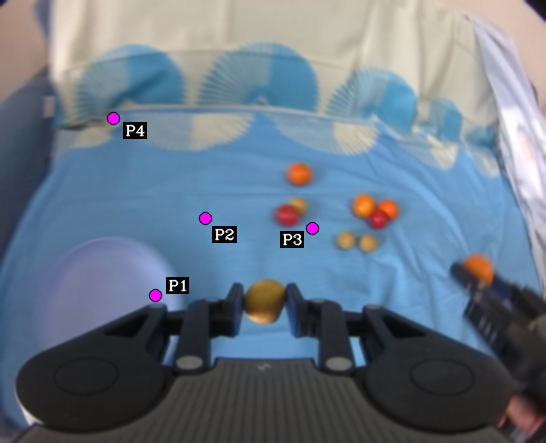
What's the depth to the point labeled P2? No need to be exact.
351 mm.
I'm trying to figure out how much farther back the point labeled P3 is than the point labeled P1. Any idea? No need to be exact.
99 mm.
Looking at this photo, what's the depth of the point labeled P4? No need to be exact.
434 mm.
